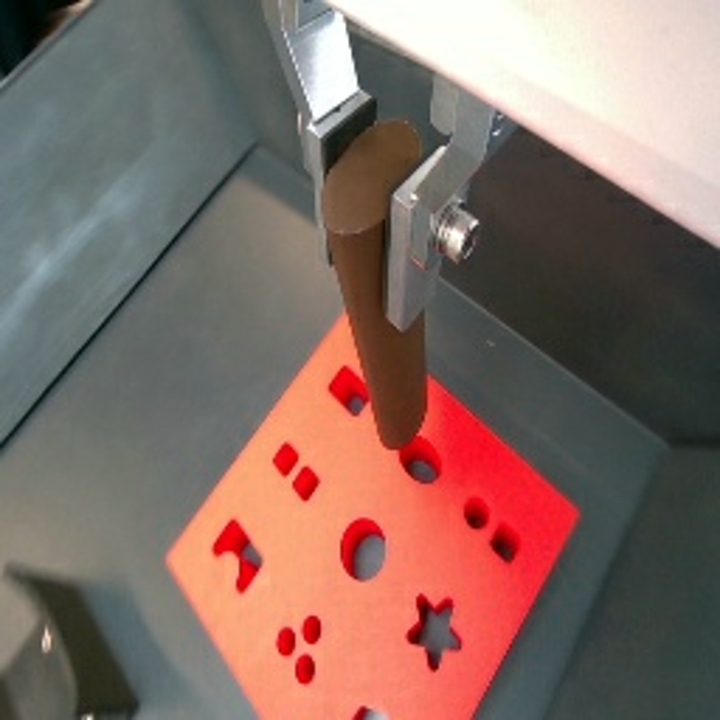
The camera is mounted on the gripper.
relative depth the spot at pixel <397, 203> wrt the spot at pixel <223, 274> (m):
-0.41
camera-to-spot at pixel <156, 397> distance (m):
0.47
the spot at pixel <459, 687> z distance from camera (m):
0.29
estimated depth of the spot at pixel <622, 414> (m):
0.38
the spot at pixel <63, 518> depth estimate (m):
0.44
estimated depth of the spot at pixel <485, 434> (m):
0.35
